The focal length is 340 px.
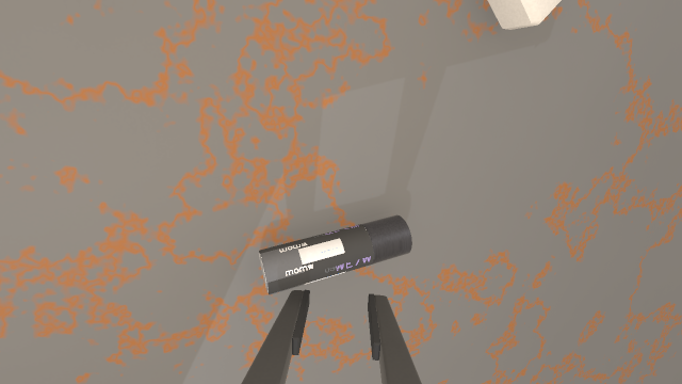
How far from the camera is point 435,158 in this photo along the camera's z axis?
126 millimetres

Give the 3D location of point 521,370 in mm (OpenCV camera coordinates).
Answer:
(101, 99, 188)

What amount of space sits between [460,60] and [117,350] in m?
0.15

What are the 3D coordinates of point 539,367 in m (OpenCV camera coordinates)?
(0.114, 0.101, 0.194)

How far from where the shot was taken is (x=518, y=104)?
0.433 feet

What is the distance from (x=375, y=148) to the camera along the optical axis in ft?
0.38

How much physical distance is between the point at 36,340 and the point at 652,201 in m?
0.28

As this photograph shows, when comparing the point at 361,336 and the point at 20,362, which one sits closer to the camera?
the point at 20,362

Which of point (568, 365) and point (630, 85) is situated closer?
point (630, 85)

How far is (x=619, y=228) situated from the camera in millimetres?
182

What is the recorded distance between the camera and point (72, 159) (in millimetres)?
86

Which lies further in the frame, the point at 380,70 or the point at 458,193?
the point at 458,193

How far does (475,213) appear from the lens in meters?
0.14

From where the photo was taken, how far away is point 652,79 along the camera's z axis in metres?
0.16

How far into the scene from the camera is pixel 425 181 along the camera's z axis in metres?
0.13

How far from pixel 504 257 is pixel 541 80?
0.08 metres

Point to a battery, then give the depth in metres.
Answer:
[334, 253], 0.106 metres

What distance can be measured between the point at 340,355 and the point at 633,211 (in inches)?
6.82
